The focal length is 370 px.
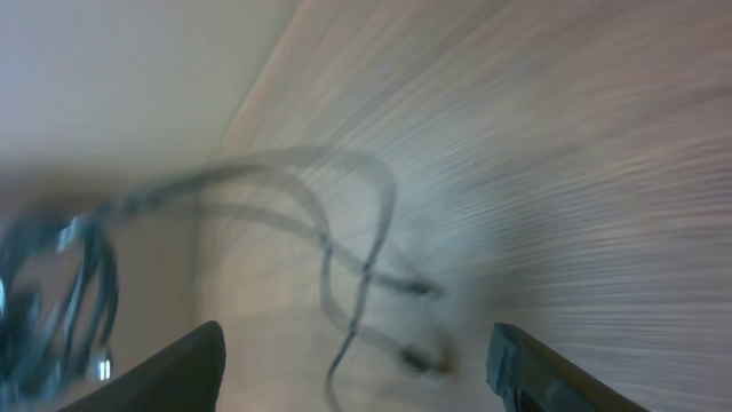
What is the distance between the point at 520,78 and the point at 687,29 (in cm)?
7.2

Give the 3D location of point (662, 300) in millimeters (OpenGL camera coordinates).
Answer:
(119, -38, -145)

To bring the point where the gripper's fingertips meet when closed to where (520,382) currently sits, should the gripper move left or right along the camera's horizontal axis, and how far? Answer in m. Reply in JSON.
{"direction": "right", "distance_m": 0.034}

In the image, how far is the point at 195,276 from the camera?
0.941m

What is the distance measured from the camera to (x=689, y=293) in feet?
0.455

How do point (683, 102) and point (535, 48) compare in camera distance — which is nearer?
point (683, 102)

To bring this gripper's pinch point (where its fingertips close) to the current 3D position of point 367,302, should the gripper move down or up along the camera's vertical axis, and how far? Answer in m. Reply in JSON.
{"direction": "down", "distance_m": 0.047}

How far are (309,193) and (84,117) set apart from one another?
0.534 meters

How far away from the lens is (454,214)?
23.8 centimetres

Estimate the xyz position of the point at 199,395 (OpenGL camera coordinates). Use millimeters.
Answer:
(-36, -42, -80)

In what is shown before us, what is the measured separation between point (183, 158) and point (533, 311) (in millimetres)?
837

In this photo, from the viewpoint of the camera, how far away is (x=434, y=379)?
243 mm

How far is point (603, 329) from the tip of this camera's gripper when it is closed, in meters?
0.127

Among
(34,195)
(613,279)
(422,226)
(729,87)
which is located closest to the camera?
(729,87)

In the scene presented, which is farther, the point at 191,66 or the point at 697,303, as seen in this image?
the point at 191,66

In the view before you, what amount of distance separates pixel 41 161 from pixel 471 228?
0.954m

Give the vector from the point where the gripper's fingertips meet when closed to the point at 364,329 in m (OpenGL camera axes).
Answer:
(0.002, -0.069, -0.217)

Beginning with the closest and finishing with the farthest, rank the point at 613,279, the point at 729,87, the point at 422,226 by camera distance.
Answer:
the point at 729,87
the point at 613,279
the point at 422,226

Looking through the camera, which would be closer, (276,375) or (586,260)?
(586,260)

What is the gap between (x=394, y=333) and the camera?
28.0 centimetres

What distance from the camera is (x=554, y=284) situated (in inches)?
7.13

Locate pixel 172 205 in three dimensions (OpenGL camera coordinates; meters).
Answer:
(-0.515, -0.001, -1.000)

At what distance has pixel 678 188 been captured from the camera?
143 millimetres

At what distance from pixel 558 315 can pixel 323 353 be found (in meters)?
0.250

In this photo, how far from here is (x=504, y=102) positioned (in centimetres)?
21.1

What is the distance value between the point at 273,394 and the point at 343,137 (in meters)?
0.333

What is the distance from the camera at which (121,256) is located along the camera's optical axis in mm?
904
